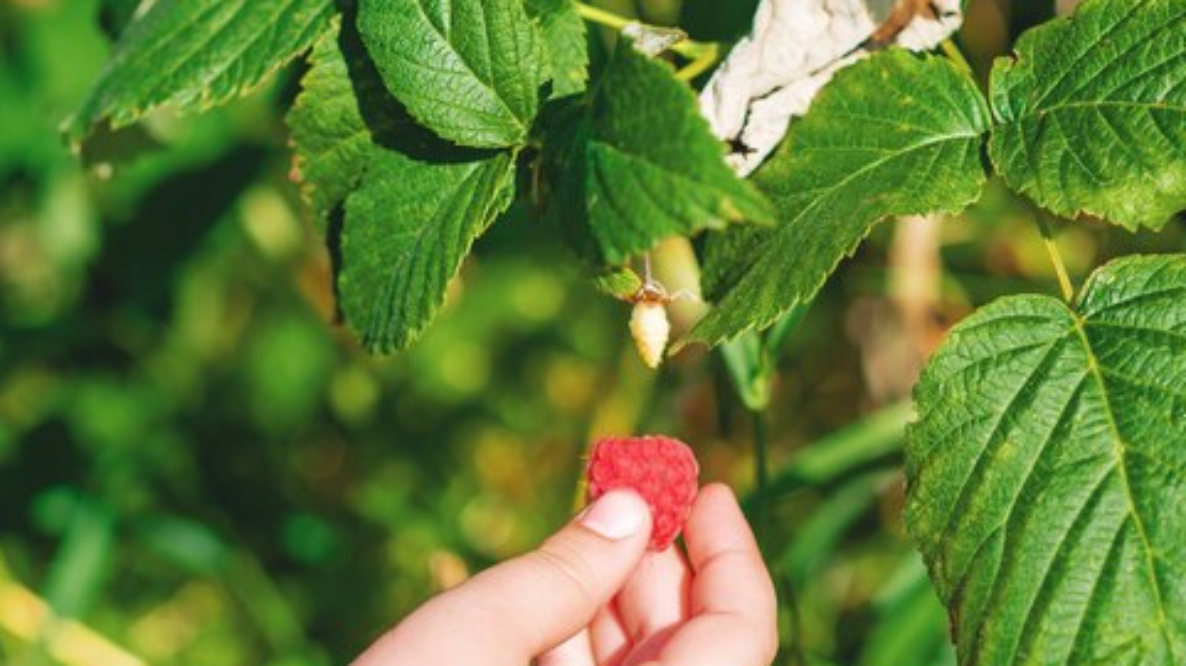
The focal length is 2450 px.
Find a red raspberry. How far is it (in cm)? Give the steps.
Pixel: (647, 479)
Endpoints: (595, 442), (689, 506)
Span in the image = √((689 − 595)² + (506 − 442)²) = 114 px
Real span ≈ 1.9 cm
Distance from the camera = focal length × real span ÷ span in the image = 2450 × 1.9 ÷ 114 = 40.8 cm
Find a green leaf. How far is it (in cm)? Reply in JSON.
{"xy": [1150, 553], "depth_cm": 36.3}
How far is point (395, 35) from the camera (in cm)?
38.7
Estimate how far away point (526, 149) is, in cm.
39.9
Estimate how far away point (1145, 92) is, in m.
0.38
